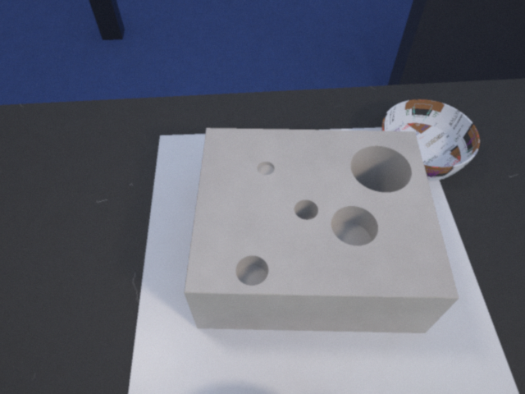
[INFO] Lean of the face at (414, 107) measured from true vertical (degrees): 12°
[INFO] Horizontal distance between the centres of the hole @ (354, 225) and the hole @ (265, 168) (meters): 0.08 meters
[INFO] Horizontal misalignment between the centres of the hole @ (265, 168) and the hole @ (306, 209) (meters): 0.05 meters
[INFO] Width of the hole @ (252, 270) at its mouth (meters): 0.02 meters
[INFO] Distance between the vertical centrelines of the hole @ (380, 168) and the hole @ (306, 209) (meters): 0.07 meters
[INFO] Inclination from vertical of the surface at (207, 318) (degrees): 0°
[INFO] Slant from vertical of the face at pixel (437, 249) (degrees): 90°
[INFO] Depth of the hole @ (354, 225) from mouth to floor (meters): 0.02 meters
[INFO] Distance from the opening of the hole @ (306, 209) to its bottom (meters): 0.02 meters
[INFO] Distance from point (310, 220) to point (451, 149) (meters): 0.20 meters
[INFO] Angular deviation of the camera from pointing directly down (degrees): 36°
